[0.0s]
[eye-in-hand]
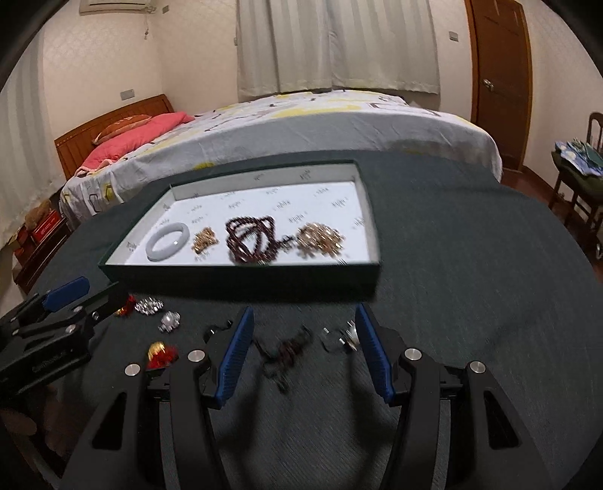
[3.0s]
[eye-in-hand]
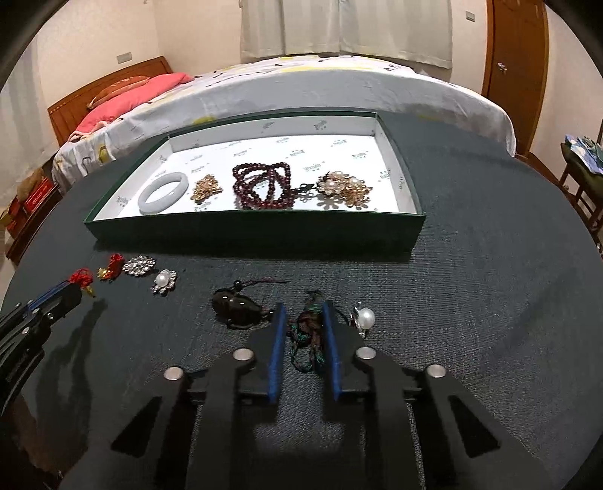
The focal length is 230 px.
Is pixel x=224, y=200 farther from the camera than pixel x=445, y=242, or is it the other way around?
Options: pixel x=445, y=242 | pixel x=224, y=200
pixel x=224, y=200
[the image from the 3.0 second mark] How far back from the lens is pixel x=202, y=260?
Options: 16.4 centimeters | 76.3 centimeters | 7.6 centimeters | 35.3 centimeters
16.4 centimeters
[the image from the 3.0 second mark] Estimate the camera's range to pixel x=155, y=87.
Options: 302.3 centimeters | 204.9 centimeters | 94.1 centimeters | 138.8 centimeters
94.1 centimeters
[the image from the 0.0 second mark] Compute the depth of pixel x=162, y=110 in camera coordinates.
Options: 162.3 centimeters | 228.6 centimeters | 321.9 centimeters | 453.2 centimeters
162.3 centimeters
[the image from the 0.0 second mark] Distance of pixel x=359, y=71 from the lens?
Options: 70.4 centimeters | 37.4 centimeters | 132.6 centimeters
132.6 centimeters
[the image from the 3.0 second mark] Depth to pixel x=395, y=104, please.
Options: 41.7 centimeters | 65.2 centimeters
41.7 centimeters
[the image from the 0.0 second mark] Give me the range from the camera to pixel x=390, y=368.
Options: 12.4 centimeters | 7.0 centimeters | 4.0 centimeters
7.0 centimeters
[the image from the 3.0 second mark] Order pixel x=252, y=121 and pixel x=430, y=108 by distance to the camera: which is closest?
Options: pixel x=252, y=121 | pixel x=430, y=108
pixel x=252, y=121
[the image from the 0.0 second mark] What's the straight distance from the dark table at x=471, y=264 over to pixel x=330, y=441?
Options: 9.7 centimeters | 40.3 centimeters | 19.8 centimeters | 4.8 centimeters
19.8 centimeters
